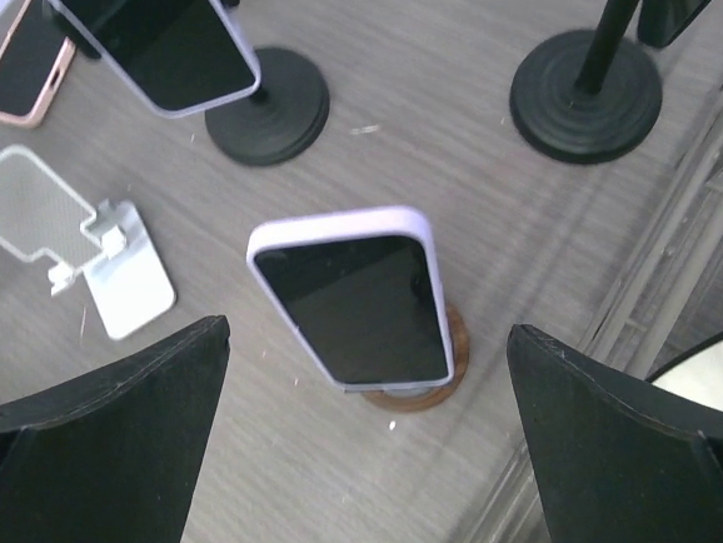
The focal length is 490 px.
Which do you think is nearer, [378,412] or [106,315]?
[378,412]

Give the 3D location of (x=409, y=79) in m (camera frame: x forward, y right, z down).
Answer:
(0.416, 0.041, -0.163)

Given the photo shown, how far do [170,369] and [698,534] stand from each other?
0.100 m

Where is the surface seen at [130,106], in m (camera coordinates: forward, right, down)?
(0.467, -0.218, -0.155)

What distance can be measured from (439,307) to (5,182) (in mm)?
303

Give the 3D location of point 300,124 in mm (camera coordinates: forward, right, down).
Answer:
(408, -50, -122)

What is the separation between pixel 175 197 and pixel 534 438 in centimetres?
38.9

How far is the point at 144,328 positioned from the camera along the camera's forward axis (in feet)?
1.347

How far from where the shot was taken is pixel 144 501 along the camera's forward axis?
98mm

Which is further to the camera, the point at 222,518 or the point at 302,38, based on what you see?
the point at 302,38

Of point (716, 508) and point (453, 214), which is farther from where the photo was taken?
point (453, 214)

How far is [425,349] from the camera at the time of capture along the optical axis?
257 mm

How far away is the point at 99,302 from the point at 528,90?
39.3 cm

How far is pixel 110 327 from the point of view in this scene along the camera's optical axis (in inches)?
16.22

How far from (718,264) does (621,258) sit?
0.065 meters

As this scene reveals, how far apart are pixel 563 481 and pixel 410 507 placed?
0.264 meters

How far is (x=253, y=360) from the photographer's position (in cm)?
38.6

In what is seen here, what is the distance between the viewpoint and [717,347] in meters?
0.220

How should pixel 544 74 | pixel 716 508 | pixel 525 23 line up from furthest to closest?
1. pixel 525 23
2. pixel 544 74
3. pixel 716 508

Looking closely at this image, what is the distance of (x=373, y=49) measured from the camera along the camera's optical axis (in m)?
0.430

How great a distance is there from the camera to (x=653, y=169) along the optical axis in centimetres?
35.9

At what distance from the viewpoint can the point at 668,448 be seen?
0.066 metres

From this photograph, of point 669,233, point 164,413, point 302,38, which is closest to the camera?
point 164,413
